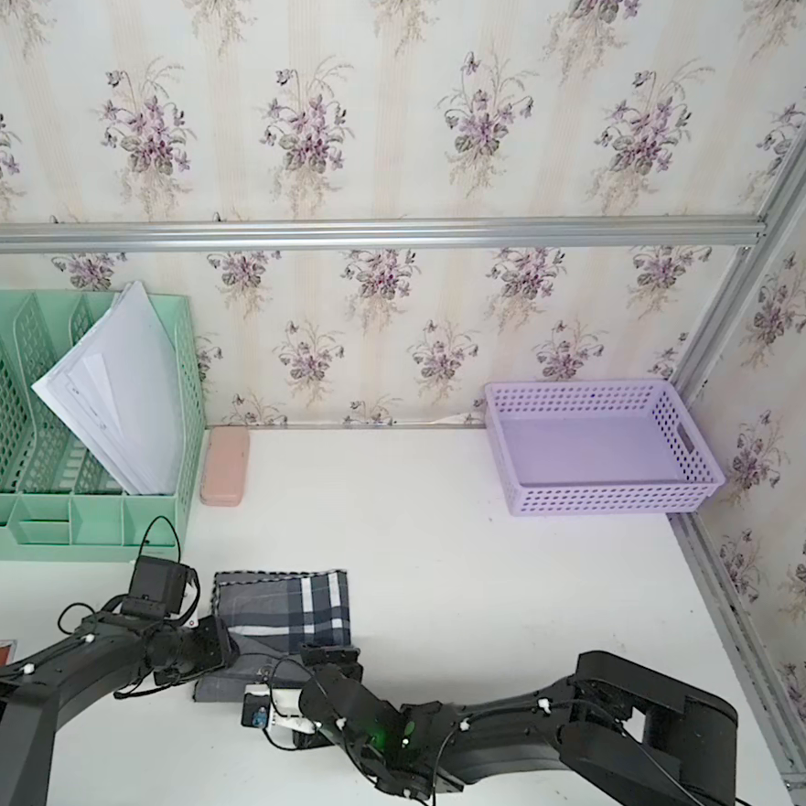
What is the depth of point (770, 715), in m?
0.915
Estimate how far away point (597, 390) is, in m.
1.207
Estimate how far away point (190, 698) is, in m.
0.883
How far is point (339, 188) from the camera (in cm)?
95.1
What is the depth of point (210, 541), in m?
1.086
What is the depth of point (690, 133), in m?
0.895
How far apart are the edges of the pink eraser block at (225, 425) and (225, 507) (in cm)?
17.9
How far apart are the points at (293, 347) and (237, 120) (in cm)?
37.0
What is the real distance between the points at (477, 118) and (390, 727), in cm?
77.3
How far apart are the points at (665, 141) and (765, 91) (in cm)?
11.9
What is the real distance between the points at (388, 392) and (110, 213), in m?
0.546
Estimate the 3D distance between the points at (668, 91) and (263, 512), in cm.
81.0
